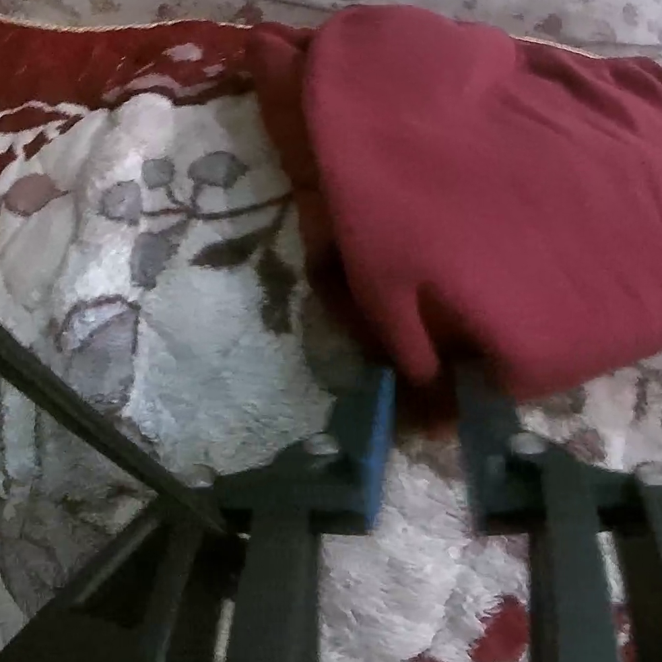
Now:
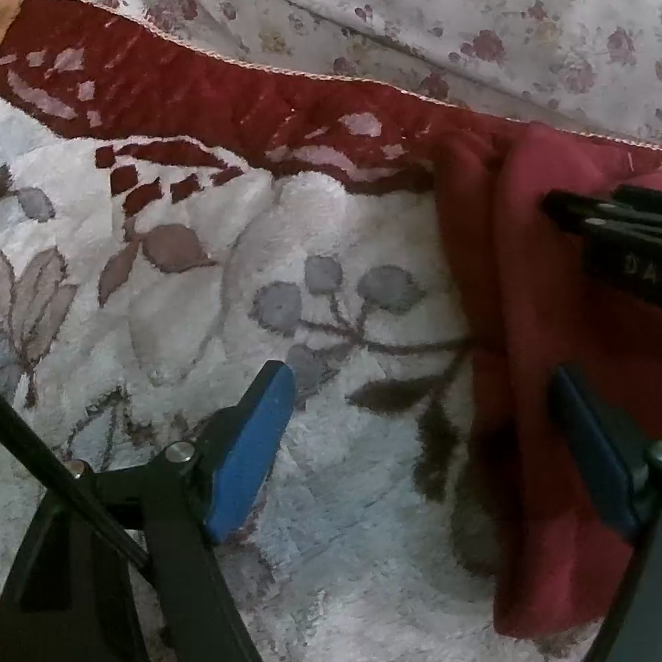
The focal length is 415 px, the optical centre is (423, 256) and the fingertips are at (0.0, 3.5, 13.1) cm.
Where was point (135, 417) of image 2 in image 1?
[18, 345]
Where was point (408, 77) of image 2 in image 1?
[224, 9]
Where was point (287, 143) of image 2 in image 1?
[120, 84]
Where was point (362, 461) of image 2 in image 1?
[212, 314]
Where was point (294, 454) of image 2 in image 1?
[152, 324]
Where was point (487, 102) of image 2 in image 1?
[298, 18]
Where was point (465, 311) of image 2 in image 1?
[285, 171]
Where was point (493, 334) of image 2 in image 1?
[309, 175]
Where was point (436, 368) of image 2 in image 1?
[265, 221]
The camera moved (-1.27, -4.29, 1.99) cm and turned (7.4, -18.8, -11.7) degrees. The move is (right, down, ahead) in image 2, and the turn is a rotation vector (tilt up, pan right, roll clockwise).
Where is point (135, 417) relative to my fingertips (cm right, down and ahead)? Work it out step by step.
In image 1: (18, 345)
Lens distortion: too large to triangulate
Depth by eye ≈ 12.9 cm
Right of the camera ≈ -11.7 cm
Down from the camera ≈ 6.5 cm
Offset = (right, down, depth) − fingertips = (-11.7, 6.5, 12.9) − (0.0, 3.5, 13.1) = (-11.7, 3.0, -0.2) cm
Would the fingertips close on that exact spot? no
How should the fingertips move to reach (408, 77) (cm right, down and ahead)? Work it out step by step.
In image 1: (224, 9)
Lens distortion: too large to triangulate
Depth by eye ≈ 30.8 cm
Right of the camera ≈ -1.2 cm
Down from the camera ≈ -14.3 cm
Offset = (right, down, depth) − fingertips = (-1.2, -14.3, 30.8) − (0.0, 3.5, 13.1) = (-1.2, -17.8, 17.7) cm
Would the fingertips close on that exact spot? no
